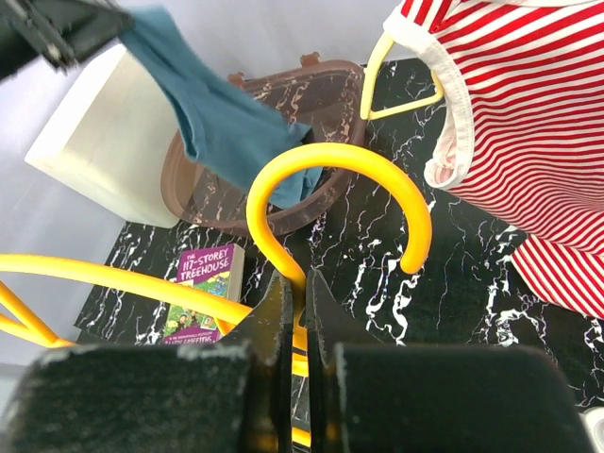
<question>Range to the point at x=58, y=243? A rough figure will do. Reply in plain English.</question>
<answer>The depth is 802 millimetres.</answer>
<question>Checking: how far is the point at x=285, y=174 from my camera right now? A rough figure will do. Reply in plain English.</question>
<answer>Depth: 109 millimetres.</answer>
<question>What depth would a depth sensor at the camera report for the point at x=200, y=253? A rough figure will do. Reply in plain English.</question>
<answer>Depth: 696 millimetres.</answer>
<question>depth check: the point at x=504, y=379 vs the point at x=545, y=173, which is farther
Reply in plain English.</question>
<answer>The point at x=545, y=173 is farther.</answer>
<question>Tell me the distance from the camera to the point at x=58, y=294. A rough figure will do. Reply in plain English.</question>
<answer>The camera is 813 millimetres from the point at x=58, y=294.</answer>
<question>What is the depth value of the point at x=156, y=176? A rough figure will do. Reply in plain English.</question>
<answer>762 millimetres or so.</answer>
